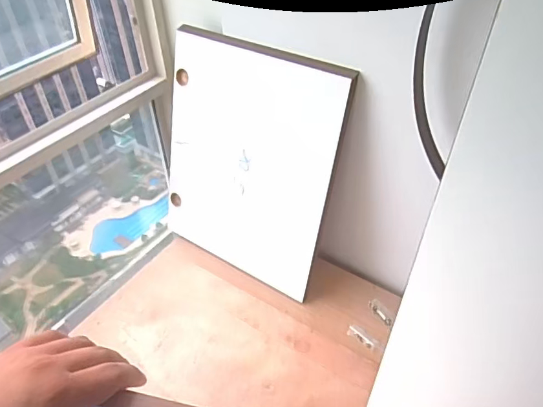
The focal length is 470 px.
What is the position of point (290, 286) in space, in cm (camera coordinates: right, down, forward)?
(3.9, 17.0, 96.9)

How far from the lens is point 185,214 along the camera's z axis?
1.091m

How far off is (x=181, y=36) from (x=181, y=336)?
586mm

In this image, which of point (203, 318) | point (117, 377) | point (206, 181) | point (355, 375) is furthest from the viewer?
point (206, 181)

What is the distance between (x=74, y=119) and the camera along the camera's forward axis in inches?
37.84

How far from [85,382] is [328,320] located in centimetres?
66.3

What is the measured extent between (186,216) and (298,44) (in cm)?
46.8

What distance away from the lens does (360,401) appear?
31.41 inches

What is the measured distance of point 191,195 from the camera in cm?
107.0

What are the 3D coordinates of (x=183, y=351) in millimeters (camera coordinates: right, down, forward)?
(-167, 281, 888)

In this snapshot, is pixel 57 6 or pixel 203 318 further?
pixel 57 6

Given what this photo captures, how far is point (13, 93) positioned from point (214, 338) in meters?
0.692

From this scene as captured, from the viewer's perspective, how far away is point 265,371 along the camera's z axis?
2.801 ft

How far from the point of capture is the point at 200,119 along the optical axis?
97.8 centimetres

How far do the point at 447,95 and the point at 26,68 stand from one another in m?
0.882

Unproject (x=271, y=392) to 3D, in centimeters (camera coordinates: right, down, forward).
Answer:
(0.0, 33.0, 82.5)

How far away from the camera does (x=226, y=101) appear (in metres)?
0.922

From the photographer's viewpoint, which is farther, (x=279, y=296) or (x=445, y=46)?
(x=279, y=296)

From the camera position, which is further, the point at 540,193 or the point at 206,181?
the point at 206,181

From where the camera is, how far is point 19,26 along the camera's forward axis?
1.025 m

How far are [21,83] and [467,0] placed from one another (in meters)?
0.911

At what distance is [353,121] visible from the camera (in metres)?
0.829

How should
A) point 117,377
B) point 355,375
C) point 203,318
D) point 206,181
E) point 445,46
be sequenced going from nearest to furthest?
point 117,377 → point 445,46 → point 355,375 → point 203,318 → point 206,181
